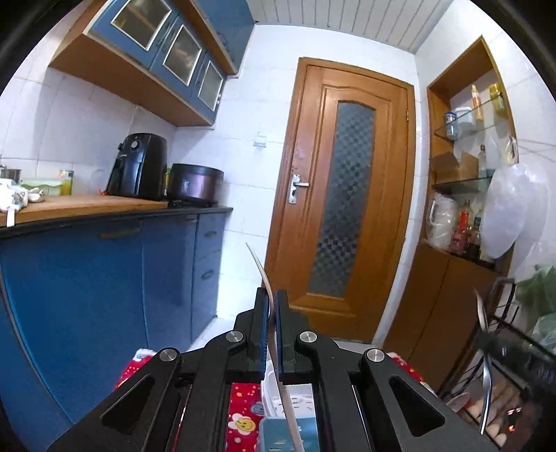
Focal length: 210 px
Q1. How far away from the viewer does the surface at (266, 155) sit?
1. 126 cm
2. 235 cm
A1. 1.

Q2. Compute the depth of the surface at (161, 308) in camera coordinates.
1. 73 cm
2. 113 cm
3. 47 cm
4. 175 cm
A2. 1.

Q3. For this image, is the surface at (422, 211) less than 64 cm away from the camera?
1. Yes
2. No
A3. 2.

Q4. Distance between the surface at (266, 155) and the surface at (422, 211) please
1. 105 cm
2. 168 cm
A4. 1.

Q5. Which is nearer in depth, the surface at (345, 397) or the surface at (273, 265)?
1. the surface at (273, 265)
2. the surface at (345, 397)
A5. 2.

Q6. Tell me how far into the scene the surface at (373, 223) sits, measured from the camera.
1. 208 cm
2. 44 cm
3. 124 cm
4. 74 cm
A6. 3.

